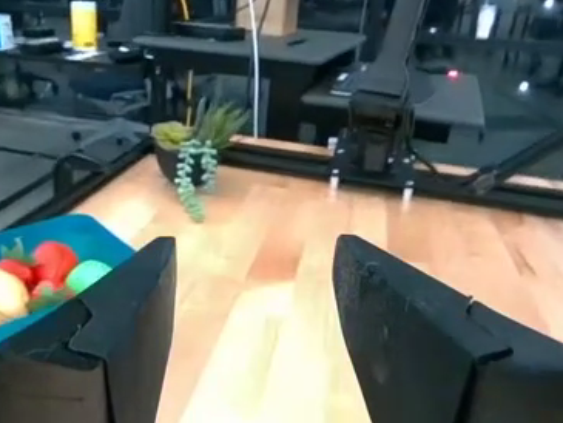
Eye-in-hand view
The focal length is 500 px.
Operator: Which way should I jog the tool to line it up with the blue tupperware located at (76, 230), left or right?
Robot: Going by the photo, left.
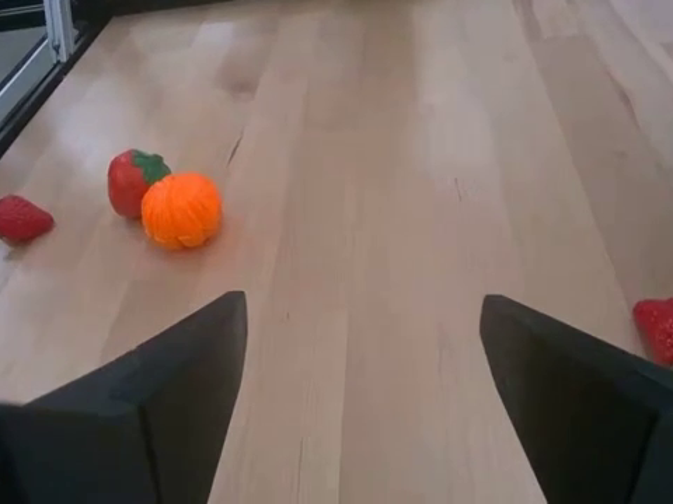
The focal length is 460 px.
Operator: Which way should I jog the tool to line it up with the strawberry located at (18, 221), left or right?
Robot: Going by the photo, left.
